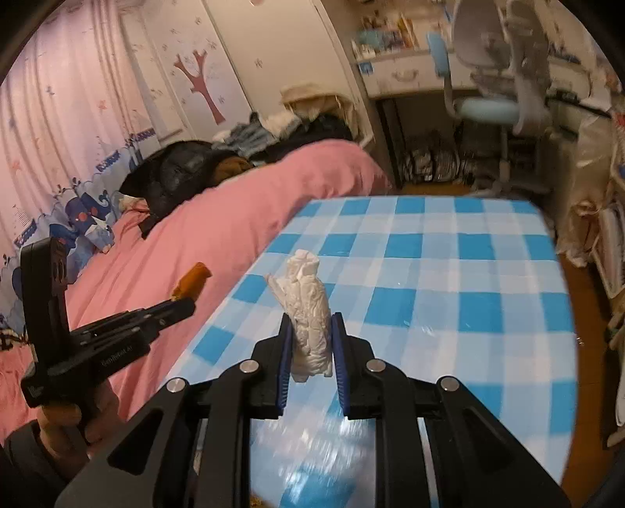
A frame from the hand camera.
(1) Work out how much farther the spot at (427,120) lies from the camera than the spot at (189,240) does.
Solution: around 75.8 centimeters
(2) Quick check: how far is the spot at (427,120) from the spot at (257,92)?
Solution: around 109.0 centimeters
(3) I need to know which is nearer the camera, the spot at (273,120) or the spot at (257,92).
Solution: the spot at (273,120)
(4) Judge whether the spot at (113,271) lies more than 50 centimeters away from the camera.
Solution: yes
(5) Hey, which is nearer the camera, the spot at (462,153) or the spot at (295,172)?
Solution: the spot at (295,172)
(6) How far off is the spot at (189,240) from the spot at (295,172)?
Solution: around 32.7 centimeters
